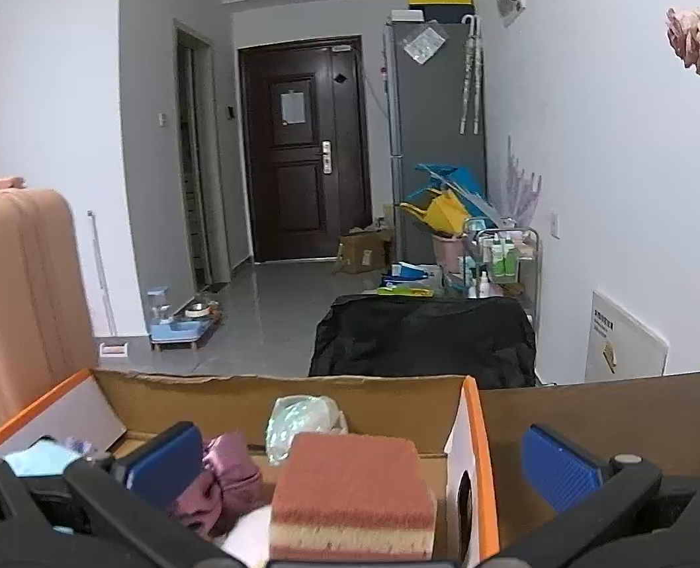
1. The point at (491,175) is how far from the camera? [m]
The point at (491,175) has a depth from the camera of 2.624 meters.
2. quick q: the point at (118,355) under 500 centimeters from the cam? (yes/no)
yes
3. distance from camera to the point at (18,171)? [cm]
The camera sees the point at (18,171) at a depth of 243.3 centimeters.
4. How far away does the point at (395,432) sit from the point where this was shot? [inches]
In this image, the depth of the point at (395,432) is roughly 13.9 inches.
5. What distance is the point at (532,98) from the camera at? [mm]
The z-distance from the camera to the point at (532,98) is 1748 millimeters.
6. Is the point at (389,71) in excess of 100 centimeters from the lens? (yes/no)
yes
